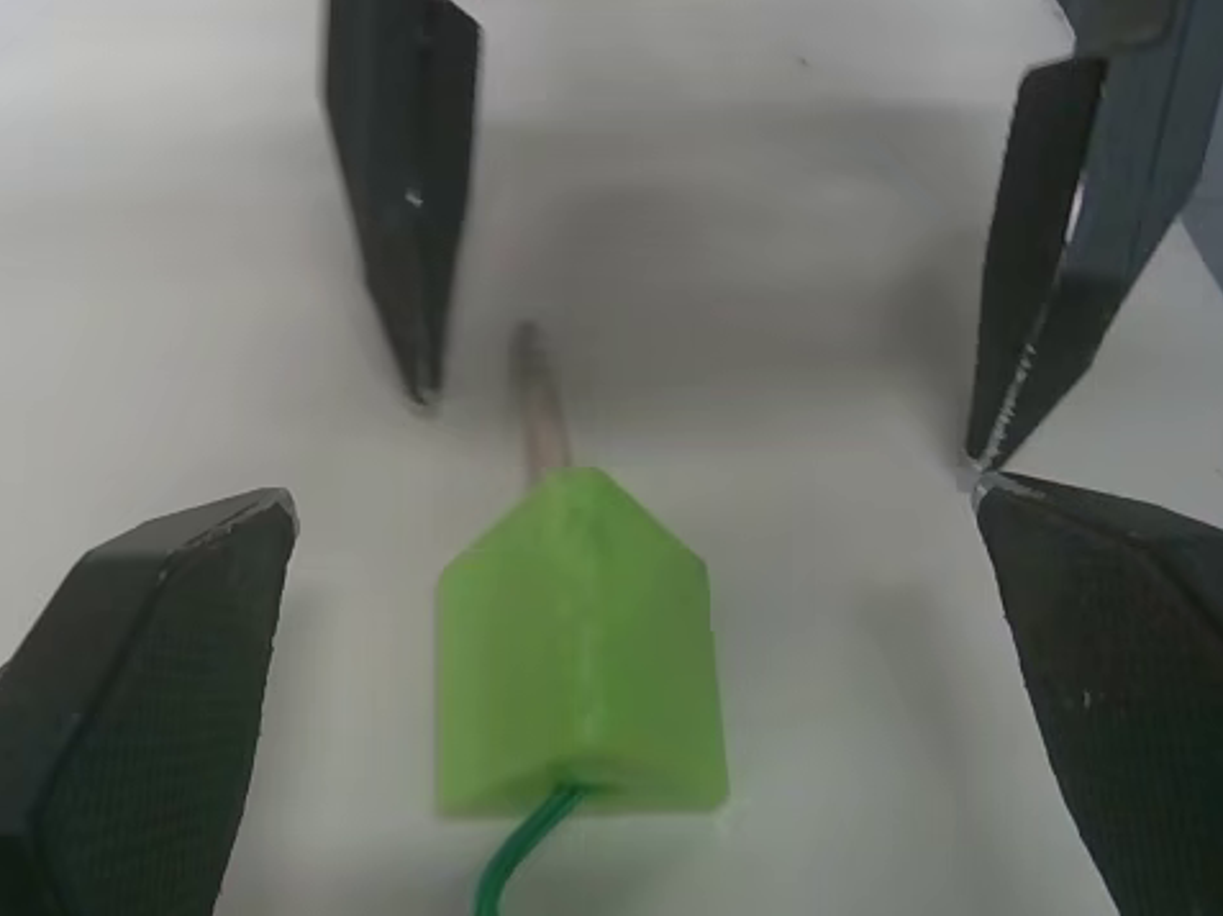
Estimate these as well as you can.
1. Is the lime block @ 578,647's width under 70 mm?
yes
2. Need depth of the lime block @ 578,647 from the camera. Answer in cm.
approx. 9.0 cm
